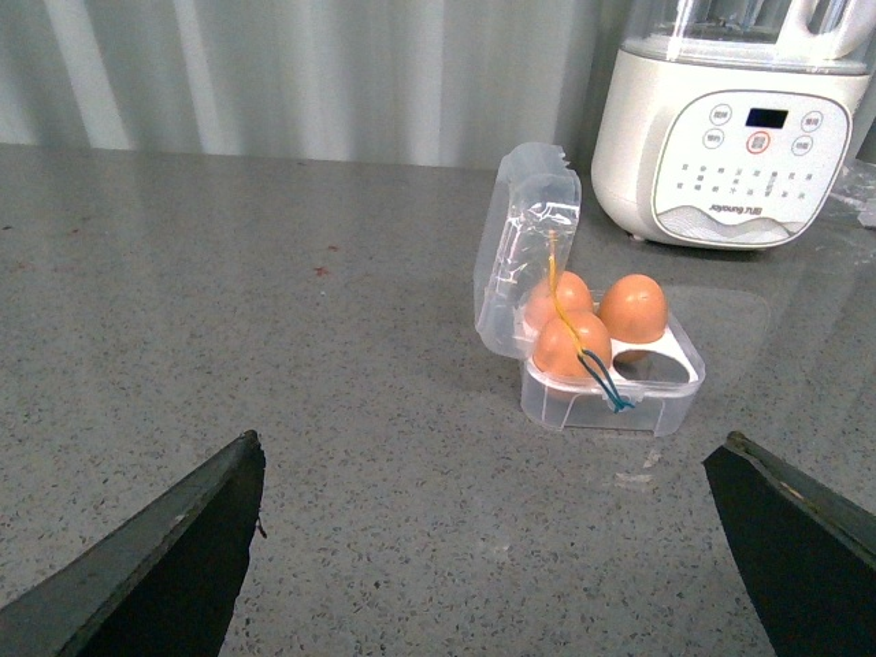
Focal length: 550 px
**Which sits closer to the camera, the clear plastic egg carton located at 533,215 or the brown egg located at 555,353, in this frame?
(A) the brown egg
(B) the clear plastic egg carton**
B

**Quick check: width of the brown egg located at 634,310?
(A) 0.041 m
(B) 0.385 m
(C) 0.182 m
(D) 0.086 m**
A

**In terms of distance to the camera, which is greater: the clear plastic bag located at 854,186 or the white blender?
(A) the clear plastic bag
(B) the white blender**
A

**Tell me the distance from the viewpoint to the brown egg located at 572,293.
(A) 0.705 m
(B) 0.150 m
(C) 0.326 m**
C

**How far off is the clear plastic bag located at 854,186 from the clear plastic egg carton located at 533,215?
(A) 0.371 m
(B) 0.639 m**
B

